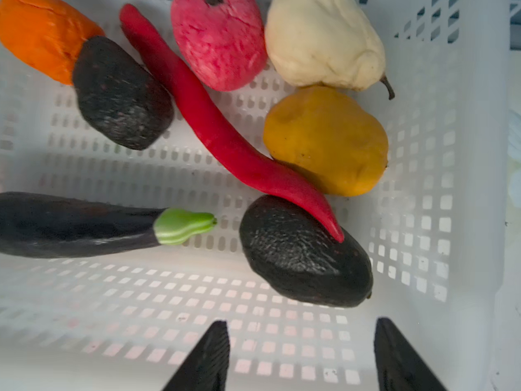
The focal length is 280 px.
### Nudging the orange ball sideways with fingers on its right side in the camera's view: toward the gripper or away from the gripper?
away from the gripper

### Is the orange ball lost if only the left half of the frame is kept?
no

